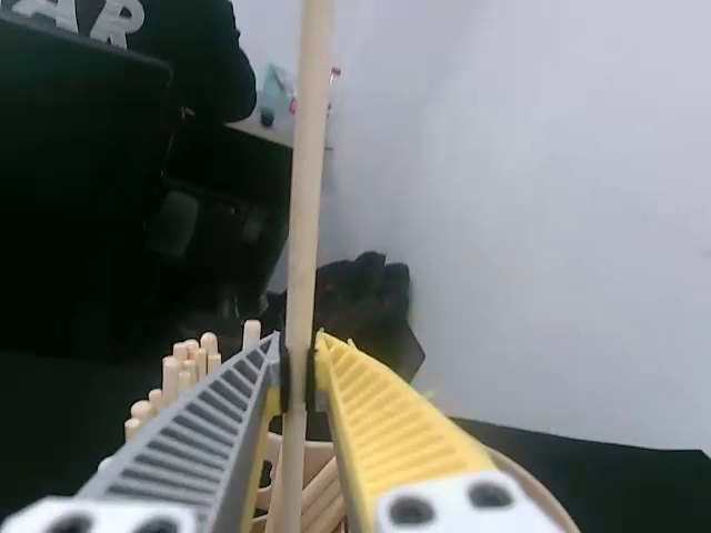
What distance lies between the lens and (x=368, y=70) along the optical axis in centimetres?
151.9

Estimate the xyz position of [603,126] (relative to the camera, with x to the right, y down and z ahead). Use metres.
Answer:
(0.417, -0.215, 0.813)

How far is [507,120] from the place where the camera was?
100.7cm

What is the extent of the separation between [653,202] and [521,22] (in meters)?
0.48

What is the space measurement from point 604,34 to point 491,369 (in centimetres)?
60.9

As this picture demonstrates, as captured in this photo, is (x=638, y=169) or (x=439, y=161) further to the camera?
(x=439, y=161)

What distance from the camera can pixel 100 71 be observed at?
0.53 metres

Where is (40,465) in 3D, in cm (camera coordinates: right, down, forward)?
(-19.7, 13.4, 33.0)

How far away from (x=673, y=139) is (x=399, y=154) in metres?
0.71

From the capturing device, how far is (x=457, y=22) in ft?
3.89

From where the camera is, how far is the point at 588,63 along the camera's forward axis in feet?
2.80

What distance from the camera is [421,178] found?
123.7cm

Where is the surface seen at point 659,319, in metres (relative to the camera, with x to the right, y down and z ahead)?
(0.439, 0.082, 0.705)

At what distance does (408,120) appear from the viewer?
4.315 ft

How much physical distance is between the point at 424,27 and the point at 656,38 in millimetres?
658

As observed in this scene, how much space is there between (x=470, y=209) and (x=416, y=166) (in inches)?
9.79

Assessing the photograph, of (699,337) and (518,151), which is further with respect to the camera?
(518,151)

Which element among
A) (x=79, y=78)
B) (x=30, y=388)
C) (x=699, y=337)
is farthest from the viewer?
(x=699, y=337)

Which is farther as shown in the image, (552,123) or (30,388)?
(552,123)

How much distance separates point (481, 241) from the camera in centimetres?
102.8

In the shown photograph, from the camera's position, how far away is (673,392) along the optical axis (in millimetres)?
681

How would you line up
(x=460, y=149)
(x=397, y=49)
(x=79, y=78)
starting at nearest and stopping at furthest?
(x=79, y=78), (x=460, y=149), (x=397, y=49)
